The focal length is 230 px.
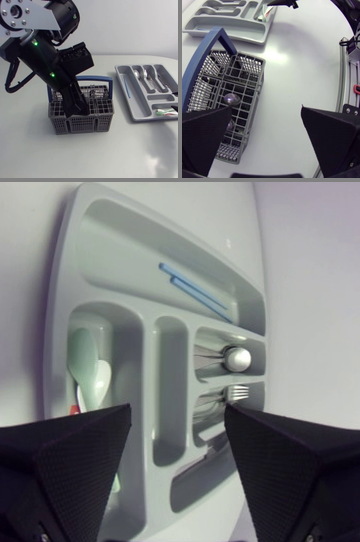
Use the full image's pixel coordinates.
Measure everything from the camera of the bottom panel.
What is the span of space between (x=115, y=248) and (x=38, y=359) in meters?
0.12

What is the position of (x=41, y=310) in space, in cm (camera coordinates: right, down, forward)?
(-9.4, -3.4, 13.5)

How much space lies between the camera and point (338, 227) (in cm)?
49.3

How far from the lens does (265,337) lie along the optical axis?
378mm

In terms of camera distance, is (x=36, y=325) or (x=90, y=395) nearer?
(x=36, y=325)

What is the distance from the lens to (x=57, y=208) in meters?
0.13

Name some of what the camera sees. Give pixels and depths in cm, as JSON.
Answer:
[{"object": "thin blue stick", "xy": [196, 287], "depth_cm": 29.1}]

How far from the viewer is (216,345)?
34.0 centimetres

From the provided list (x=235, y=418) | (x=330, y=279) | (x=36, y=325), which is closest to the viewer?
(x=235, y=418)

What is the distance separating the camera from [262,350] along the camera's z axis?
0.38 metres

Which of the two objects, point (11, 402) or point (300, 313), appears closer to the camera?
point (11, 402)

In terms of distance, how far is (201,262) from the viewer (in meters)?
0.25

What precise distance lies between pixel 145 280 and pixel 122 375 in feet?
0.33

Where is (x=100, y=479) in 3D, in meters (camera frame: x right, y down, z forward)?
(-0.034, 0.050, 0.086)

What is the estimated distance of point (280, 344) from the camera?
1.967 ft

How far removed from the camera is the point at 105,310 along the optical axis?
0.499 feet

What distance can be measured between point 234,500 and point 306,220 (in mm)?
813

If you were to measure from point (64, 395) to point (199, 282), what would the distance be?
0.785 ft
